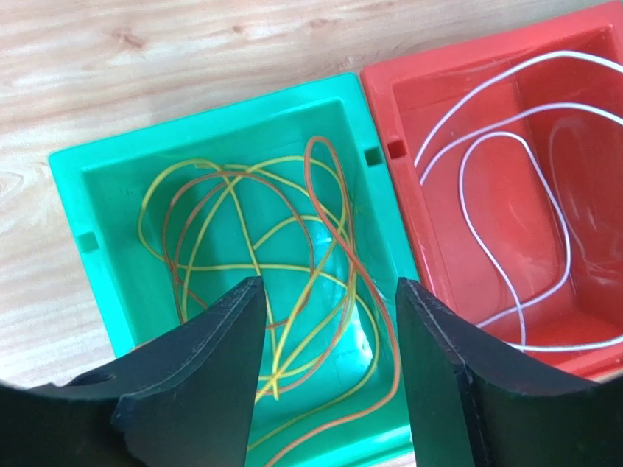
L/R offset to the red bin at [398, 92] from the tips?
0.03 m to the right.
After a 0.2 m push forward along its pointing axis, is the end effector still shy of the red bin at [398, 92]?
No.
